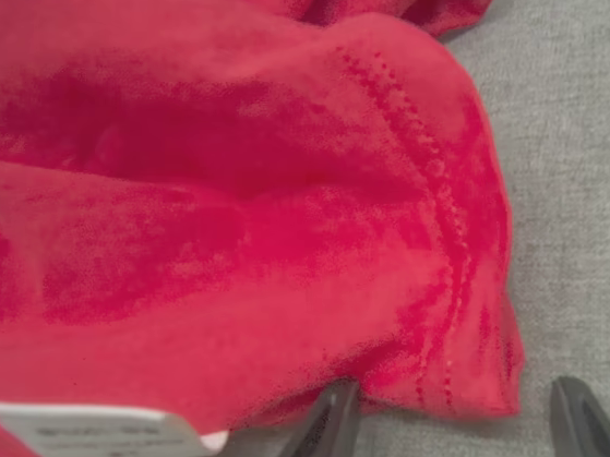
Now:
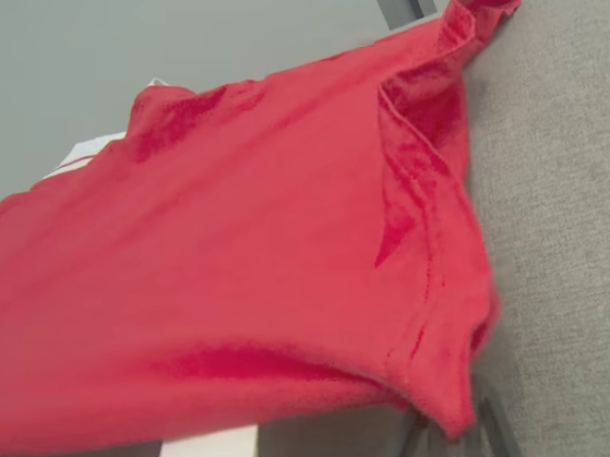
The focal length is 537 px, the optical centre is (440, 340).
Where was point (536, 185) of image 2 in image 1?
out of view
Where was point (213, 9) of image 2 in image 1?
out of view
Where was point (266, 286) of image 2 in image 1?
[352, 254]
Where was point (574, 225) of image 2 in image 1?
out of view
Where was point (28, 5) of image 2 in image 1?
out of view
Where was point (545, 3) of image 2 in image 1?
out of view
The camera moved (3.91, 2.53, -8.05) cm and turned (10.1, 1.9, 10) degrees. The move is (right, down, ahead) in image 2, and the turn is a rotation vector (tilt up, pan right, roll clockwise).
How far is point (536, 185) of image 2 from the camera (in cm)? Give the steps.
In image 1: out of view, so can't triangulate
Estimated depth ~ 19.1 cm
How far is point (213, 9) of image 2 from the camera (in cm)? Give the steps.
In image 1: out of view, so can't triangulate
Estimated depth ~ 68.1 cm
